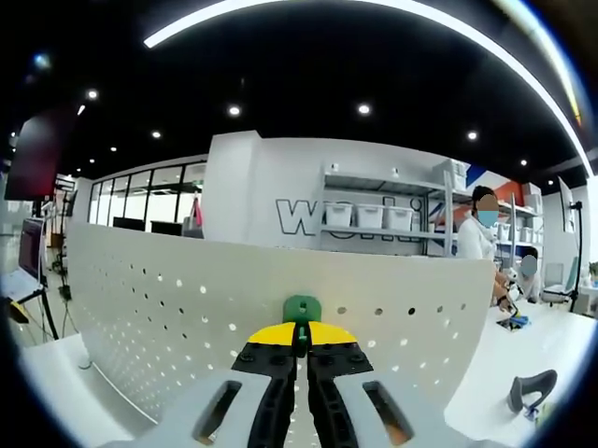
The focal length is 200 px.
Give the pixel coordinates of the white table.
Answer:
(486, 392)

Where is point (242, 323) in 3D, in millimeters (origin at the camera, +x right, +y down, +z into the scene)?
(-44, 68, 130)

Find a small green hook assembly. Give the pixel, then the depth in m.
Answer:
(301, 308), 0.118 m

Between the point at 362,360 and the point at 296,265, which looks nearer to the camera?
the point at 362,360

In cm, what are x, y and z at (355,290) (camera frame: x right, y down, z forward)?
(3.5, 3.9, 12.1)

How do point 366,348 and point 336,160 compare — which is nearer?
point 366,348

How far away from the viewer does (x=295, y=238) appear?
2.593 m

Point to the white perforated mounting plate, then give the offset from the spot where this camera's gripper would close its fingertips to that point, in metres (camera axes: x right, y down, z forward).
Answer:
(187,289), offset (-0.105, -0.007, 0.009)

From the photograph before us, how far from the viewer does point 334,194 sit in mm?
2554

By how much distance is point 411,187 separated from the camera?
2.076 m

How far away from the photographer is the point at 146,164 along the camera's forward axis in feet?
11.412

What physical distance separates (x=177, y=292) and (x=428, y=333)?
205 mm

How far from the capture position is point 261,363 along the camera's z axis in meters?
0.066

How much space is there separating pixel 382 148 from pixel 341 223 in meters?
1.475

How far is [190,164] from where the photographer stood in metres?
3.285

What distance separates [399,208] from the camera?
1877 millimetres

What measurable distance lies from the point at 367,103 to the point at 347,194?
132.3cm

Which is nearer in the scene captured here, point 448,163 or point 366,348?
point 366,348

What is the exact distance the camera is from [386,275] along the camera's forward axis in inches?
4.71

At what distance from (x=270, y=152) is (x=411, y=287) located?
9.447 feet
